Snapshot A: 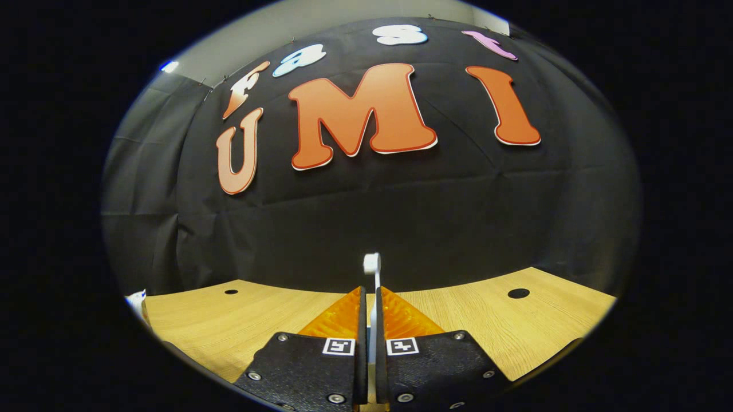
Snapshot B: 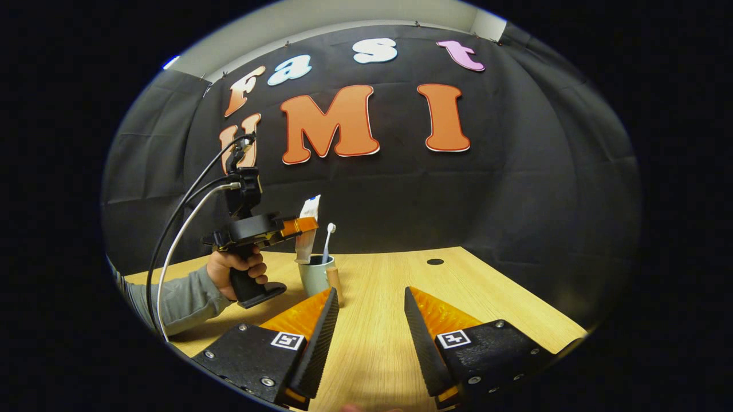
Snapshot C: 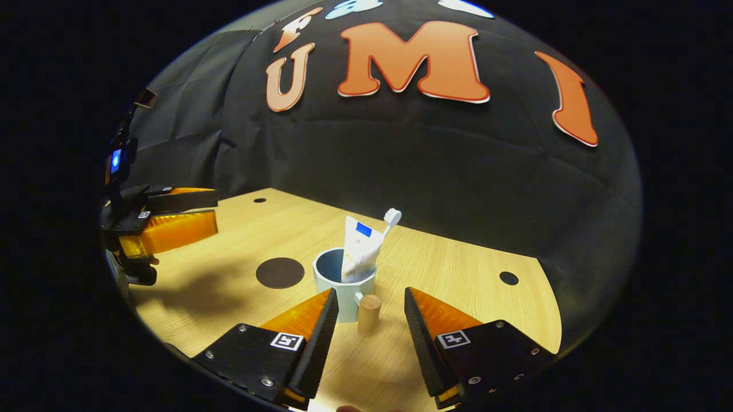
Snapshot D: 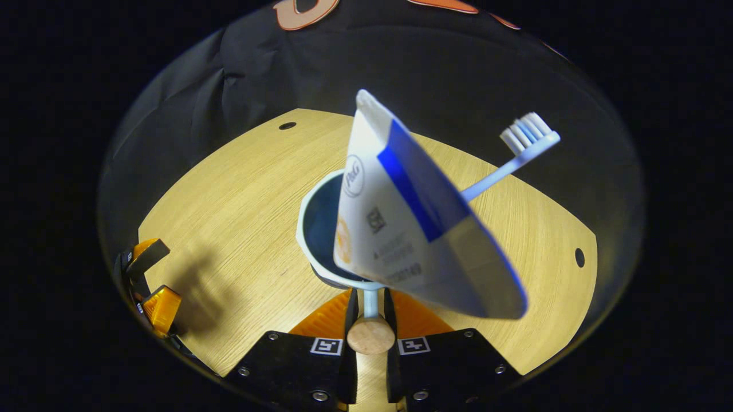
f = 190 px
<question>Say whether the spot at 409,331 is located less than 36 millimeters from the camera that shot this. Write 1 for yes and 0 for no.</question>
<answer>0</answer>
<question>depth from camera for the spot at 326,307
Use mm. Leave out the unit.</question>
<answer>98</answer>
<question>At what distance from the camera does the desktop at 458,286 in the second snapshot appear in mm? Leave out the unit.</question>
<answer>365</answer>
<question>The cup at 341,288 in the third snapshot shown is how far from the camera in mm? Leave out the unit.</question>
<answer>183</answer>
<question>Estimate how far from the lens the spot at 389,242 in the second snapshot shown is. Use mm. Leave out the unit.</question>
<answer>664</answer>
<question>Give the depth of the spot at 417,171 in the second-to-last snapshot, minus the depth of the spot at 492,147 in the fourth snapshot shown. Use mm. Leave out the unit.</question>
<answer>126</answer>
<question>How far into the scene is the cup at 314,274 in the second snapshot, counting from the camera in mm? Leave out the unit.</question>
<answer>332</answer>
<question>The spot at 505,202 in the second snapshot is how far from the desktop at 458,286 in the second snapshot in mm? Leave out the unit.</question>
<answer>393</answer>
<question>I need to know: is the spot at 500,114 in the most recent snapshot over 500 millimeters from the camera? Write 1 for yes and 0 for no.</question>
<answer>0</answer>
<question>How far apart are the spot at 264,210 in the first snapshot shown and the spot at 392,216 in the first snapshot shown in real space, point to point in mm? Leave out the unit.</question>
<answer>383</answer>
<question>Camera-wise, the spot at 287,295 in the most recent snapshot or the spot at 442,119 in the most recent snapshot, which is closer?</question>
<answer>spot at 287,295 in the most recent snapshot</answer>
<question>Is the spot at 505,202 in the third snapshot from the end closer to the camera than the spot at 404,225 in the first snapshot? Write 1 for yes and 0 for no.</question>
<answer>0</answer>
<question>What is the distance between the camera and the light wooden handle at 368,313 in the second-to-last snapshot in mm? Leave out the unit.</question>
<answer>159</answer>
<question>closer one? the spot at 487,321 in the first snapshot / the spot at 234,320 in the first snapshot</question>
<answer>spot at 487,321 in the first snapshot</answer>
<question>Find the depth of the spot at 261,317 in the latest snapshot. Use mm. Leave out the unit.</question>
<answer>186</answer>
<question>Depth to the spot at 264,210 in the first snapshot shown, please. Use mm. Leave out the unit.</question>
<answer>500</answer>
